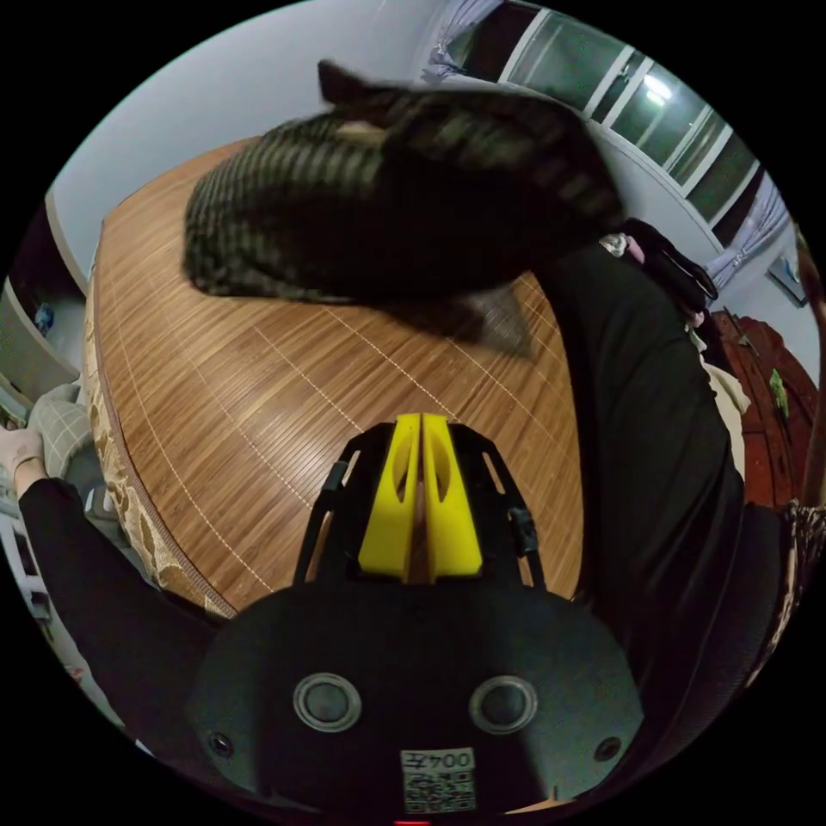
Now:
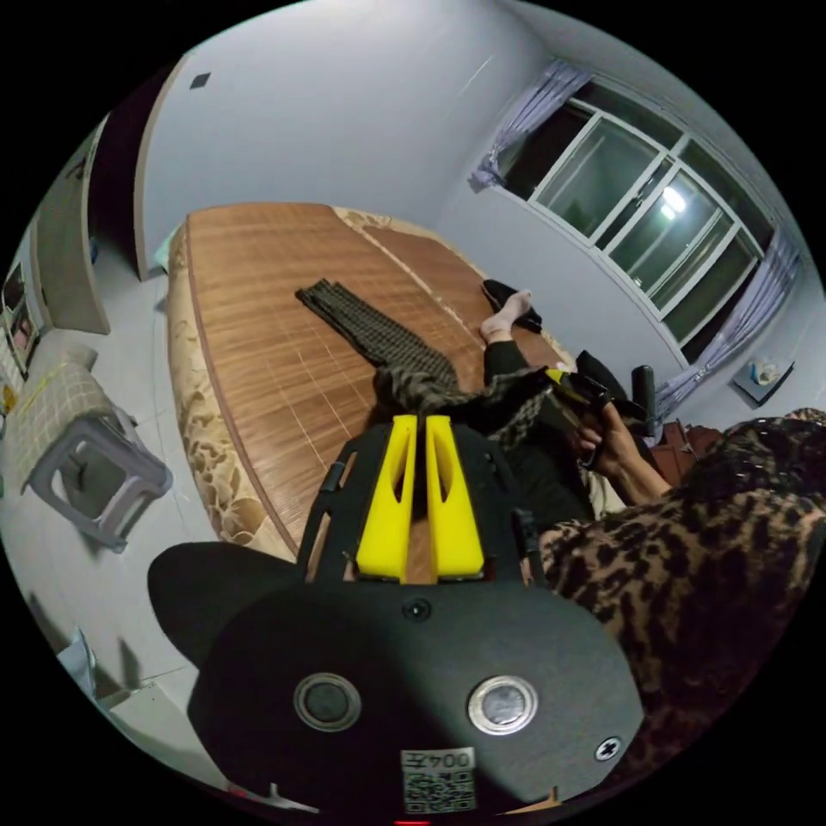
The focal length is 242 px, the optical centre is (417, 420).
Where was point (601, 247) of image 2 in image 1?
[599, 120]
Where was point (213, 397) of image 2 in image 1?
[104, 407]
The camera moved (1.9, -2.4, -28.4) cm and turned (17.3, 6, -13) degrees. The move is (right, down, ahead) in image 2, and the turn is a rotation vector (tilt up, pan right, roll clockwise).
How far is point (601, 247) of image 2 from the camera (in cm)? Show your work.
Match in image 1: (599, 120)
Lens distortion: too large to triangulate
Depth ≈ 164.0 cm
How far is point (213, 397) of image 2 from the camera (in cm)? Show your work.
Match in image 1: (104, 407)
Lens distortion: too large to triangulate
Depth ≈ 39.2 cm
